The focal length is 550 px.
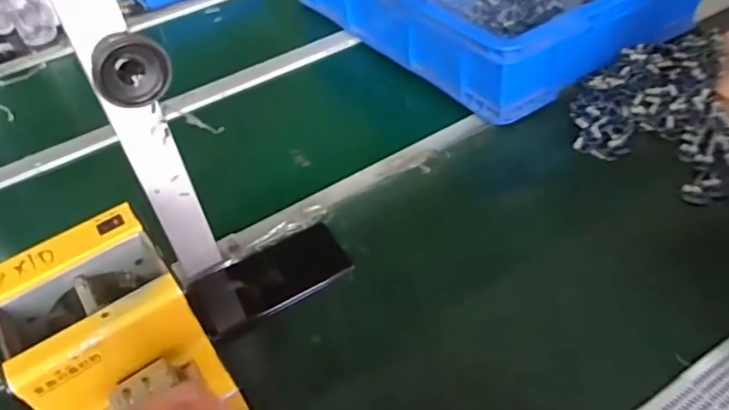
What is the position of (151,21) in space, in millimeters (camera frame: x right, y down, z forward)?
(-419, -360, 1076)

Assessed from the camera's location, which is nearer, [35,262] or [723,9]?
[35,262]

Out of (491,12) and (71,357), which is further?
(491,12)

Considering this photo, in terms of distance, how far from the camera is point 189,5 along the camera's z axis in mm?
1116

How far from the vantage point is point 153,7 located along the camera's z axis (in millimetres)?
1120

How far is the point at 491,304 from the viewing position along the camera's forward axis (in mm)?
517

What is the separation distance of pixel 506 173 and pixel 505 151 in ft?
0.186

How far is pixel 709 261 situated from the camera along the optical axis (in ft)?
1.766

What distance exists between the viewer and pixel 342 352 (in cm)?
50.8

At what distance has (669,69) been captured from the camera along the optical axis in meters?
0.737

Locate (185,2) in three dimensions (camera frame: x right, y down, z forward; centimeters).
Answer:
(-36.8, -41.8, 112.7)

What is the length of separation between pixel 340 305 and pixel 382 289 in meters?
0.045

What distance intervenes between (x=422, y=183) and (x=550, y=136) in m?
0.187

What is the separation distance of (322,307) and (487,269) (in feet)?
0.556

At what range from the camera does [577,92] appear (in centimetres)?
74.8

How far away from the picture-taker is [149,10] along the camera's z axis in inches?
43.57

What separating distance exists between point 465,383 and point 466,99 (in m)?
0.414

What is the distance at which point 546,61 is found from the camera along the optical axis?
687mm

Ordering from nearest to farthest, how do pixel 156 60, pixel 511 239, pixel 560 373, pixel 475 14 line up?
pixel 156 60
pixel 560 373
pixel 511 239
pixel 475 14

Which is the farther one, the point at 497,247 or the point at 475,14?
the point at 475,14

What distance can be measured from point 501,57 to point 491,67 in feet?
0.083

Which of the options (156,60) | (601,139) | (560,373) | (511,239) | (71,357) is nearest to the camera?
(71,357)

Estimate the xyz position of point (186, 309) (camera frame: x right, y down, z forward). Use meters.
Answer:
(-0.135, 0.079, 0.416)
